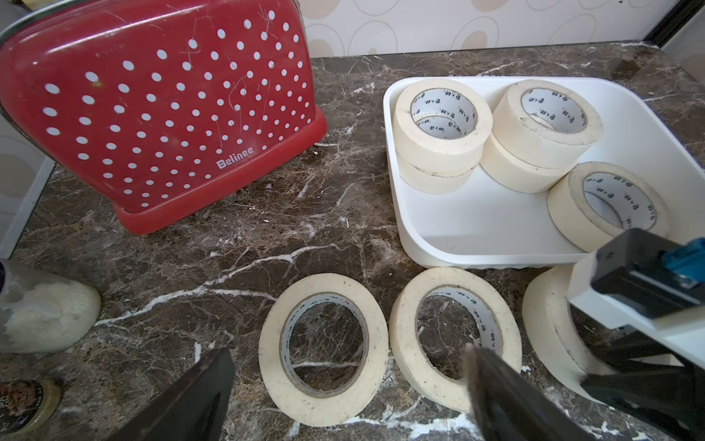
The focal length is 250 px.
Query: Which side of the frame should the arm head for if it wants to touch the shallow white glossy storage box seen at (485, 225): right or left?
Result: Right.
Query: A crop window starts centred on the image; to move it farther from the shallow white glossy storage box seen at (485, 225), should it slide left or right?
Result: Left.
